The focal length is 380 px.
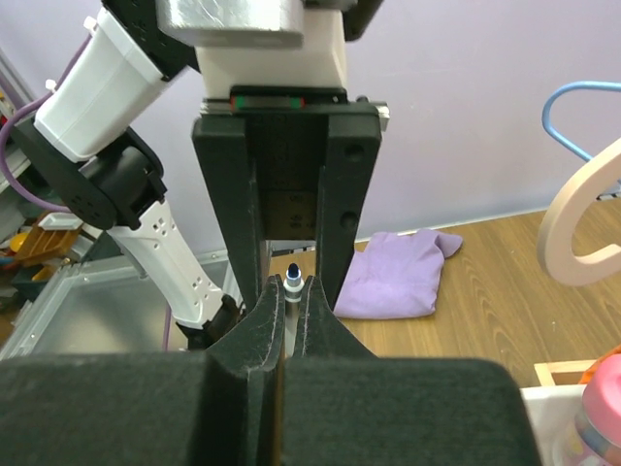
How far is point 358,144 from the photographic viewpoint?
0.486 ft

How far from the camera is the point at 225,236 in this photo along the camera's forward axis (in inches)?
6.78

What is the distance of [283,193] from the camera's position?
7.32 inches

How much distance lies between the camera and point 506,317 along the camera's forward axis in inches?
23.58

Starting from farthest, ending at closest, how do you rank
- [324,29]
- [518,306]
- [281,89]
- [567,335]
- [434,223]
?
[434,223]
[518,306]
[567,335]
[281,89]
[324,29]

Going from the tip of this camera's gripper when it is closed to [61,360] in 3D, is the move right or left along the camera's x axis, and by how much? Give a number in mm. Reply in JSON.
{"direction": "left", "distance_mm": 17}

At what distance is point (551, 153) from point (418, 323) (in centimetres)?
42.8

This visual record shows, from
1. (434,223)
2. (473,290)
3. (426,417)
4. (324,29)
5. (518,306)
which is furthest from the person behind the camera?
(434,223)

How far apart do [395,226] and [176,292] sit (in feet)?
1.662

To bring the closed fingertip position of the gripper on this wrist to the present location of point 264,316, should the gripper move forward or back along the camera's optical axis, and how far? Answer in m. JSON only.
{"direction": "back", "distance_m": 0.048}

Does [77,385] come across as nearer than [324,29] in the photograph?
Yes

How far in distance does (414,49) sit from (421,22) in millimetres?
40

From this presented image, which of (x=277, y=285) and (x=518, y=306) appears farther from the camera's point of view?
(x=518, y=306)

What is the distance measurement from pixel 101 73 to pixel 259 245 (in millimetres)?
203

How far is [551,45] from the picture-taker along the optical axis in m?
0.603

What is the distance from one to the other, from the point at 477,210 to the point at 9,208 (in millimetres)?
2566

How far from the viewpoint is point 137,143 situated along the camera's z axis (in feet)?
1.330

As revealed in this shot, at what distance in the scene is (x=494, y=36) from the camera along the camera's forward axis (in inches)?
23.45

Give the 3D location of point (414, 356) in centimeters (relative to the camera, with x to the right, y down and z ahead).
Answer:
(15.7, 18.8, 58.8)

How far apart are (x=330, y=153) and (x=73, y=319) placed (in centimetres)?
89.9

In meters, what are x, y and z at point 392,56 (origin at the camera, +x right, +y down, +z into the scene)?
(0.129, -0.291, 0.618)

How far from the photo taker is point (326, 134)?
158 mm

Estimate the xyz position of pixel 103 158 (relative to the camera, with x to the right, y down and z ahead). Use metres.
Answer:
(-0.214, -0.078, 0.386)

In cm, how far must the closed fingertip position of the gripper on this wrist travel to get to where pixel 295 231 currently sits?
6.3

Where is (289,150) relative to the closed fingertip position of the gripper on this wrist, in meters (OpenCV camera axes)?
(-0.004, -0.056, 0.016)

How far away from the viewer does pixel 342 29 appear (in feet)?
0.477

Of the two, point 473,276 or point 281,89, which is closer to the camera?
point 281,89
